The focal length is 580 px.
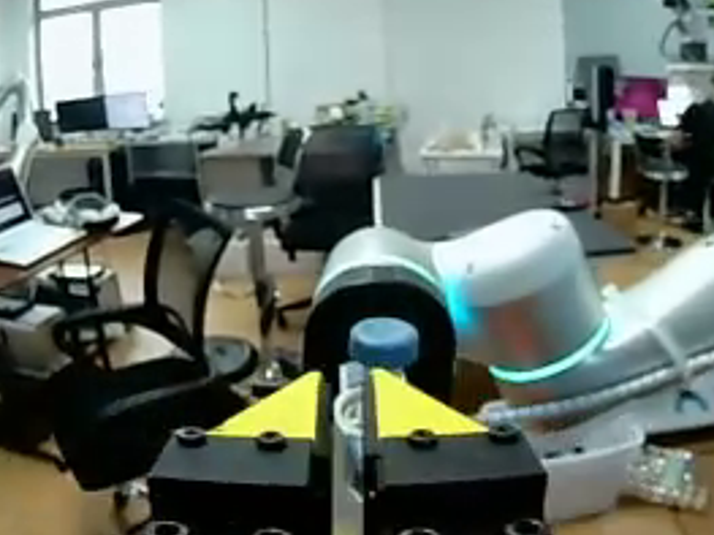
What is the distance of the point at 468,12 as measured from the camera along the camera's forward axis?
4.519m

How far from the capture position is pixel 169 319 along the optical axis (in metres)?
1.415

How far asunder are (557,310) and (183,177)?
4964mm

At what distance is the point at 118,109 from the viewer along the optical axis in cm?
500.5

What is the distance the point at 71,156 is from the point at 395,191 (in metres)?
3.769

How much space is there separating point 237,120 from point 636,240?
121.08 inches

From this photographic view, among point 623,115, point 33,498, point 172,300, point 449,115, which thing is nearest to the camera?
point 172,300

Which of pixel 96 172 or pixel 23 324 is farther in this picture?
pixel 96 172

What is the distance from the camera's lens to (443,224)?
5.985 ft

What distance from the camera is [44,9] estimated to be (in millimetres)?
4897

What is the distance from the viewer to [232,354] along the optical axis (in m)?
1.855

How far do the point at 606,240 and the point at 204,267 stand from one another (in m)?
1.096

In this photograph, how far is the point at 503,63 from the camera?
15.210 ft

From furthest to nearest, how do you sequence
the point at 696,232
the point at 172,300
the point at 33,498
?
the point at 696,232 > the point at 33,498 > the point at 172,300

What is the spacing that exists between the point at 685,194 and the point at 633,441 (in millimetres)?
3035

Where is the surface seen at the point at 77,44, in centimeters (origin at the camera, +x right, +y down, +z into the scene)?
(-282.7, -213.7, 498.1)

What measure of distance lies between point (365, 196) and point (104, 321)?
1.644 m

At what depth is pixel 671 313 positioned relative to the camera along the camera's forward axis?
0.374 meters

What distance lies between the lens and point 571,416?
1.286ft

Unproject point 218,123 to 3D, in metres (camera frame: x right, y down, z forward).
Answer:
(-1.035, -1.054, 4.116)

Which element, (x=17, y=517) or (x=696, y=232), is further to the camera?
(x=696, y=232)

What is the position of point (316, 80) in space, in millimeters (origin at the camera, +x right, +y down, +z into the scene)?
(-349, -1603, 4766)

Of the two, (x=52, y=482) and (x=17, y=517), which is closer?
(x=17, y=517)
